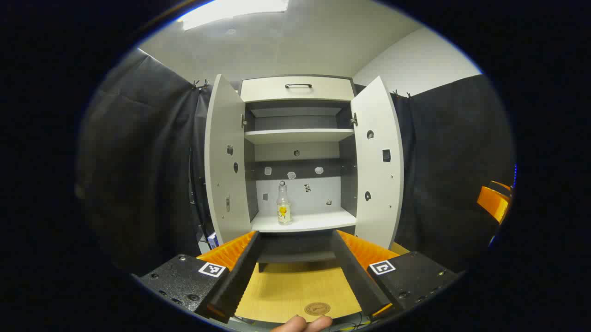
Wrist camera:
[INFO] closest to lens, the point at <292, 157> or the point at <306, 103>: point at <306, 103>
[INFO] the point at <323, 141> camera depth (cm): 78.7
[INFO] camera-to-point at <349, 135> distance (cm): 62.3
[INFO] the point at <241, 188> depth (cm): 48.3
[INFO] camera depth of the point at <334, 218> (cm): 62.0
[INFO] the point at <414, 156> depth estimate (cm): 84.4
